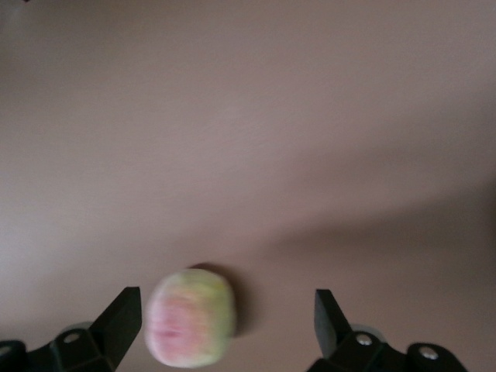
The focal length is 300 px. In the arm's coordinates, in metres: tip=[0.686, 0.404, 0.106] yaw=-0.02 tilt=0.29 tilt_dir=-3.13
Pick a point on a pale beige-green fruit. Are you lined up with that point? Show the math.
Pale beige-green fruit: pixel (190, 322)
Going straight down, the gripper lands at: (271, 238)
Error right in the image: about -0.050 m
Error up in the image: about -0.050 m
Image right, in the arm's axes = (cos(yaw), sin(yaw)) = (cos(-0.02), sin(-0.02)) = (1.000, -0.020)
Image up, in the arm's axes = (-sin(yaw), cos(yaw)) = (0.020, 1.000)
Move = error right * image right + error up * image up = -0.050 * (1.000, -0.020) + (-0.050) * (0.020, 1.000) = (-0.051, -0.049) m
Goal = tip + move = (0.686, 0.404) + (-0.051, -0.049) = (0.635, 0.355) m
Length of the move = sqrt((-0.051)^2 + (-0.049)^2) = 0.071 m
Lined up (within 0.02 m)? 0.071 >= 0.02, so no
